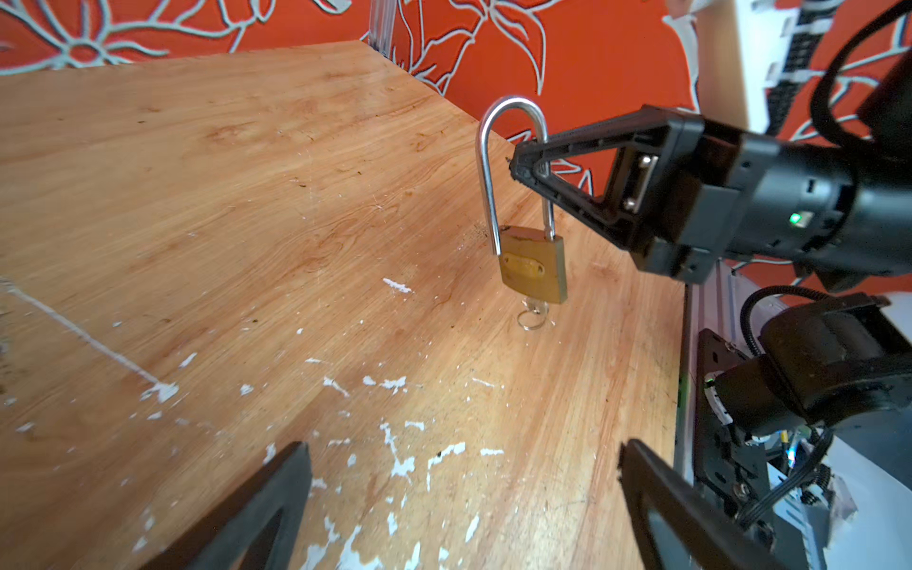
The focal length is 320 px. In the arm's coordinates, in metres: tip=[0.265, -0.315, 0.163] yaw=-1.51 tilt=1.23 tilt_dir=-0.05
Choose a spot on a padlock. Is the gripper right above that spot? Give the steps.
Padlock: at (530, 264)
Spot straight below the gripper: (389, 528)
Offset right in the picture: about 0.062 m
Offset up in the picture: about 0.125 m
Picture right, in the arm's axes = (cos(yaw), sin(yaw)) = (cos(-1.51), sin(-1.51)) = (0.061, -0.998)
Picture up, in the arm's axes = (-sin(yaw), cos(yaw)) = (0.998, 0.061)
Move = offset right * picture right + offset up * picture up = 0.062 * (0.061, -0.998) + 0.125 * (0.998, 0.061) = (0.129, -0.054) m
Goal = tip + move = (0.265, -0.315) + (0.129, -0.054) = (0.394, -0.369) m
Distance to move = sqrt(0.129^2 + (-0.054)^2) = 0.140 m
Lined up (within 0.02 m)? 0.140 >= 0.02, so no
